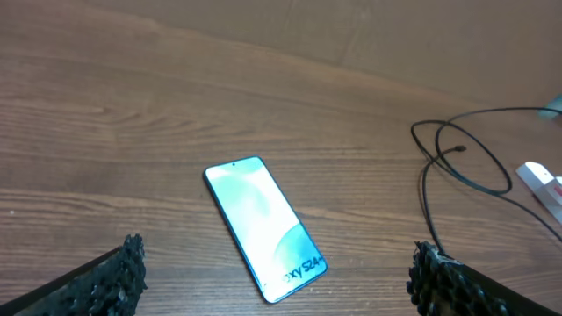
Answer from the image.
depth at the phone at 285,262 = 27.8cm
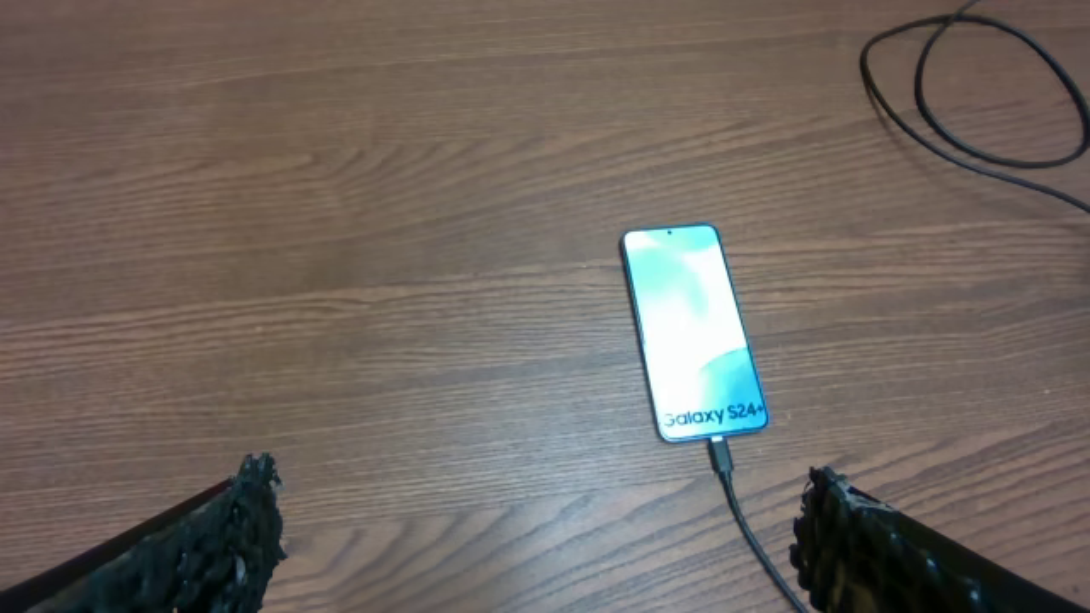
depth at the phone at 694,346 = 38.5cm
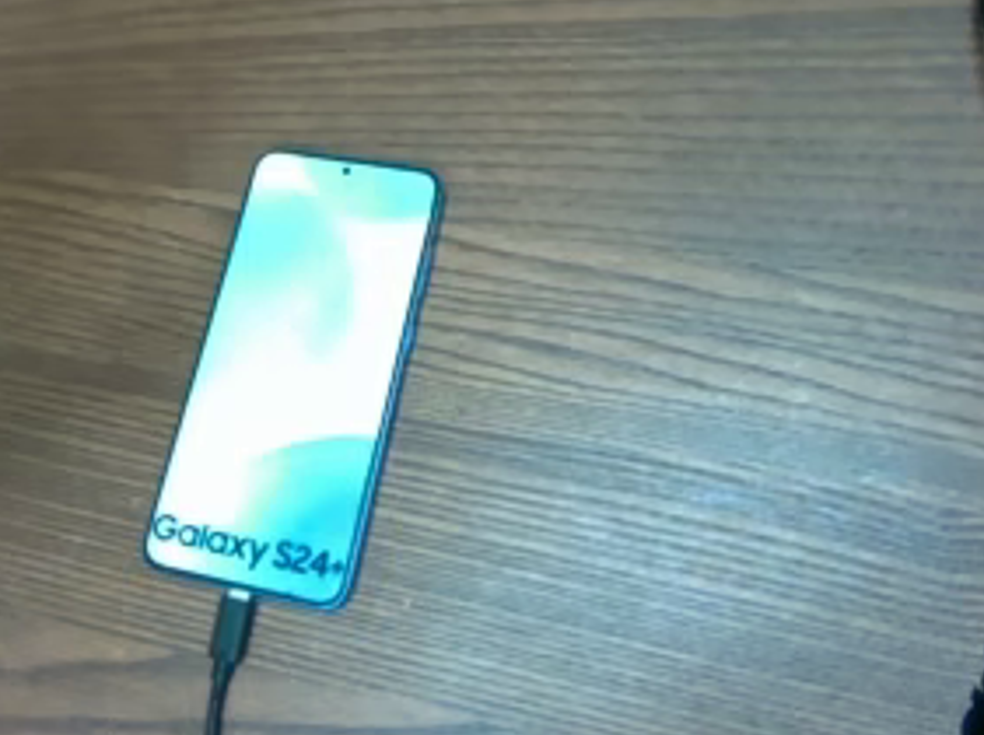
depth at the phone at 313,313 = 41.0cm
